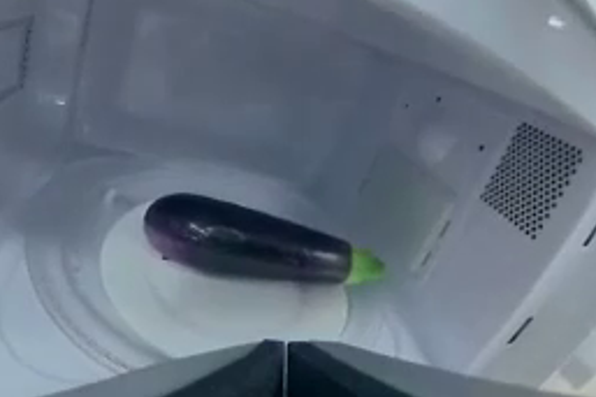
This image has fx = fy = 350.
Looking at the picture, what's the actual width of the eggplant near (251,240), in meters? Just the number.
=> 0.041
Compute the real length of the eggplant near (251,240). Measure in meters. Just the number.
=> 0.148
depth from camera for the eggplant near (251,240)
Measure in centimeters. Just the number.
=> 20.0
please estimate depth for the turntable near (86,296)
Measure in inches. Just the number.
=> 6.6
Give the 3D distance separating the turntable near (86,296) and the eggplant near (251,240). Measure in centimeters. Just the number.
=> 9.7
